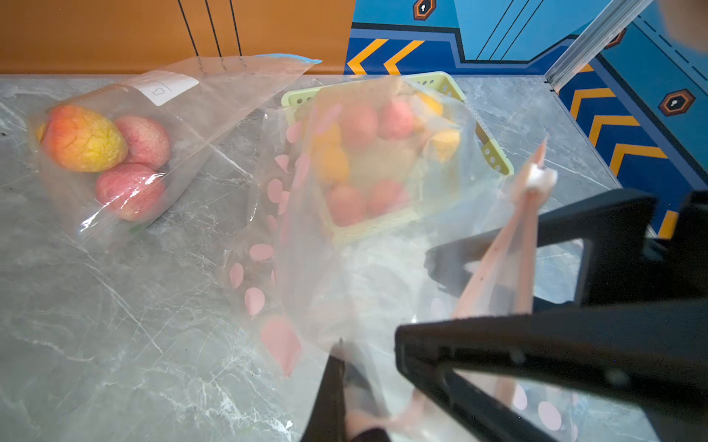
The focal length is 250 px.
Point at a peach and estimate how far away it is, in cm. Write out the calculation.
Pixel: (82, 141)
Edge pixels: (78, 171), (94, 111)
Size in the image = sqrt((94 - 78)^2 + (171 - 111)^2) = 62 px
Physical size: about 6.1 cm
Distance = focal length * physical size / size in the image = 250 * 6.1 / 62 = 24.6 cm
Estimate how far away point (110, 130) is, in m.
0.27
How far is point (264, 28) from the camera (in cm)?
42.7
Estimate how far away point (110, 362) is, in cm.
26.1
